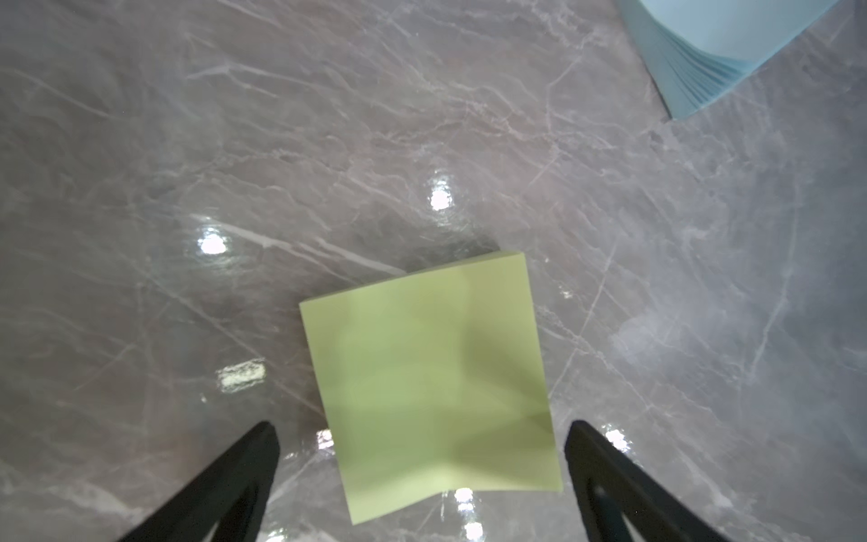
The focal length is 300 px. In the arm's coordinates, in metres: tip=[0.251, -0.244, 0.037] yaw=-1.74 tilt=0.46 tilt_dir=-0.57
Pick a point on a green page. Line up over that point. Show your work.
Green page: at (422, 343)
Going straight down, the gripper lands at: (420, 424)
Gap right in the image ≈ 0.001 m
Gap up in the image ≈ 0.026 m
Image right, in the arm's axes = (cos(yaw), sin(yaw)) = (cos(-1.74), sin(-1.74)) = (-0.168, -0.986)
Image up, in the arm's axes = (-sin(yaw), cos(yaw)) = (0.986, -0.168)
Move = gap right × image right + gap up × image up = 0.001 × (-0.168, -0.986) + 0.026 × (0.986, -0.168) = (0.025, -0.005) m
New position = tip + move = (0.251, -0.244) + (0.025, -0.005) = (0.276, -0.249) m
Distance to move = √(0.025² + (-0.005)²) = 0.025 m
Lined up before moving (within 0.02 m)? 0.025 ≥ 0.02, so no
